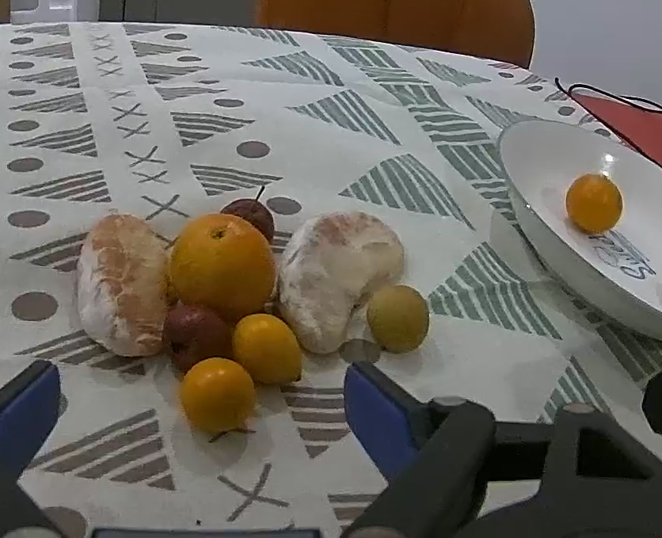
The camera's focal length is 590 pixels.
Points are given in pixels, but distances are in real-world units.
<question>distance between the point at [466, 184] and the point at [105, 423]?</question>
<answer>26.6 centimeters</answer>
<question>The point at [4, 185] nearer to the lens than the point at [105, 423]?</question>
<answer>No</answer>
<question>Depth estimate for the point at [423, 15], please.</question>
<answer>82.4 centimeters</answer>
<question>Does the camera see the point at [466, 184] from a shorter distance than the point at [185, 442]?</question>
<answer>No</answer>
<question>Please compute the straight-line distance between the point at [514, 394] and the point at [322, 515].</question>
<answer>10.4 centimeters</answer>
